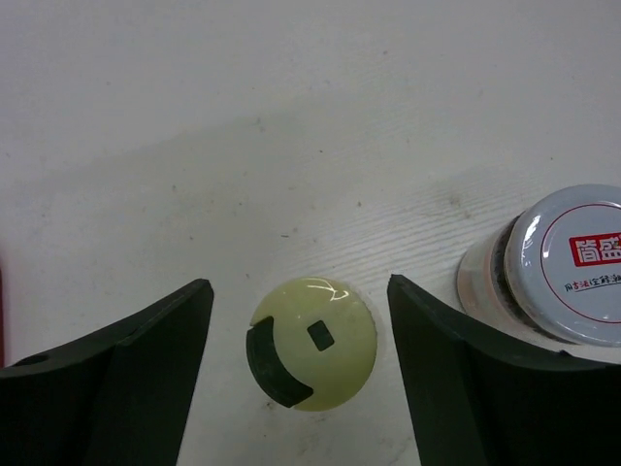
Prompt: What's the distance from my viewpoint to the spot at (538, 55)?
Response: About 10.4 in.

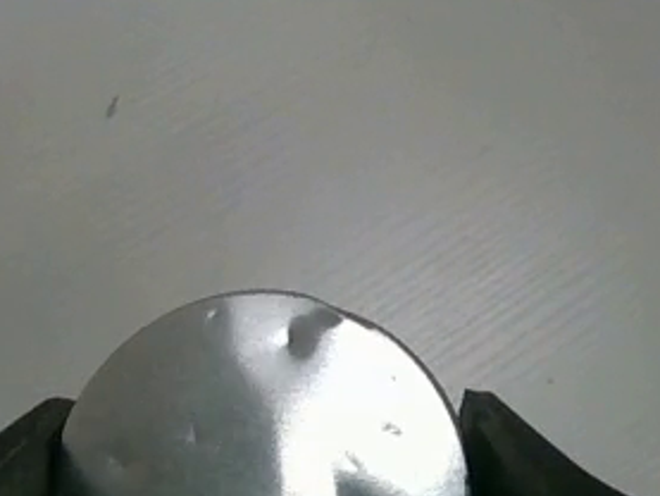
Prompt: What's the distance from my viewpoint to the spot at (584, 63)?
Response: About 12.1 in.

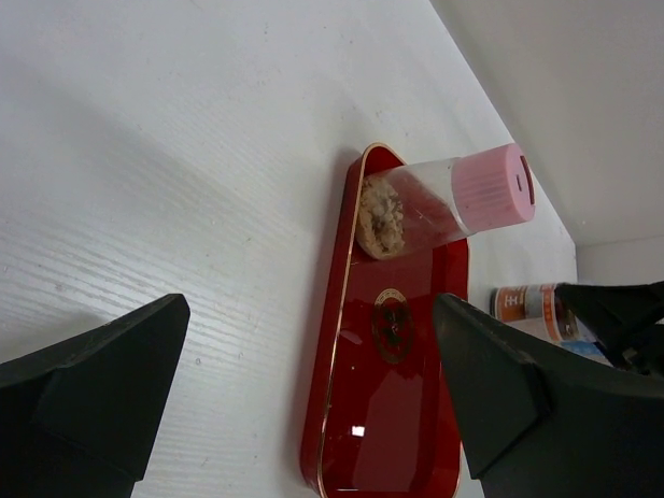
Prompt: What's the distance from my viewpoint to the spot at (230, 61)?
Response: About 9.4 in.

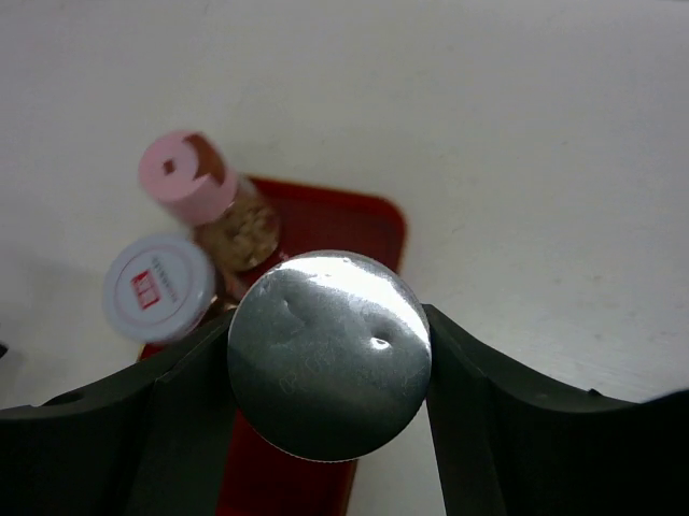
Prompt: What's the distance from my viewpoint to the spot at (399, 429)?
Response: About 4.3 in.

